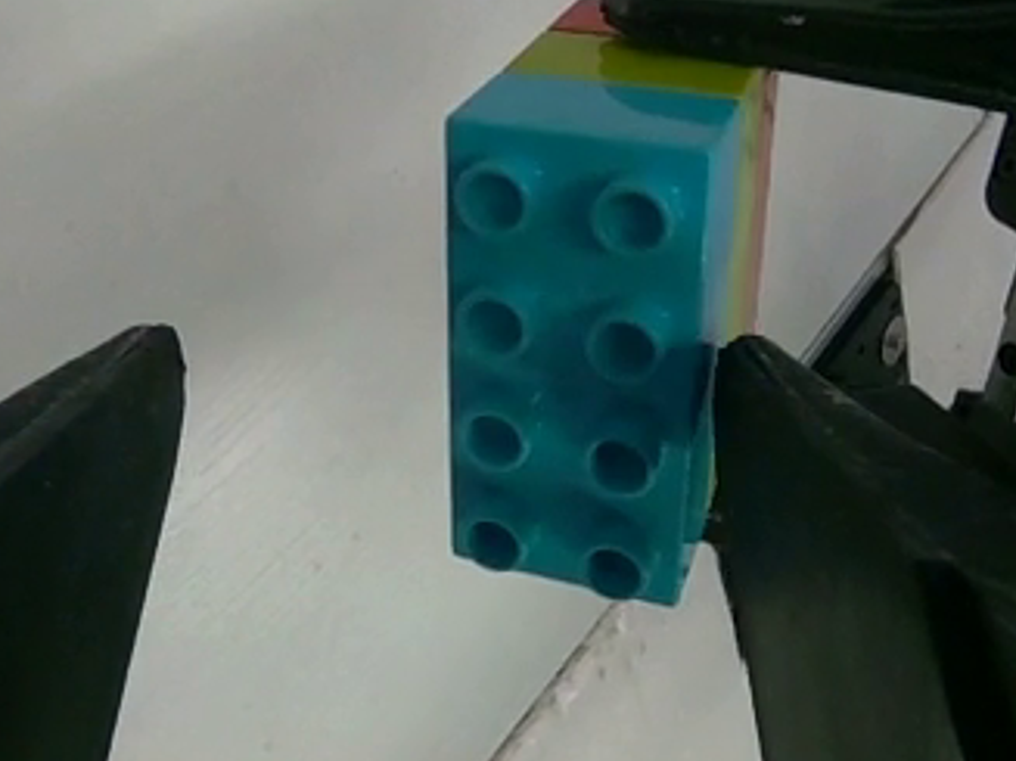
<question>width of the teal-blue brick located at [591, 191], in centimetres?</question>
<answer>3.1 cm.</answer>
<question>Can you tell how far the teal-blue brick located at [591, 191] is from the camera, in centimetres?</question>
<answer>13.6 cm.</answer>
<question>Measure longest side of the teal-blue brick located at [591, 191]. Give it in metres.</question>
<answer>0.063 m.</answer>
